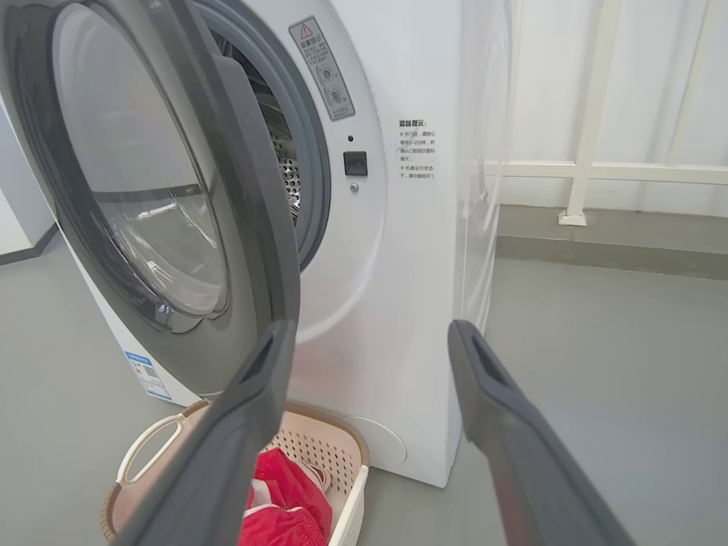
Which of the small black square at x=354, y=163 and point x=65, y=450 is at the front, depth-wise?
The small black square at x=354, y=163
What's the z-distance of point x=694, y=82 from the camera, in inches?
33.5 in
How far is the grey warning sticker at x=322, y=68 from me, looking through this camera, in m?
0.309 m
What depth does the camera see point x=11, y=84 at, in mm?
337 mm
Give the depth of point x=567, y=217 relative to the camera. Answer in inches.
40.7 in
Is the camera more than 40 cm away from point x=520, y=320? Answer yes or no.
Yes
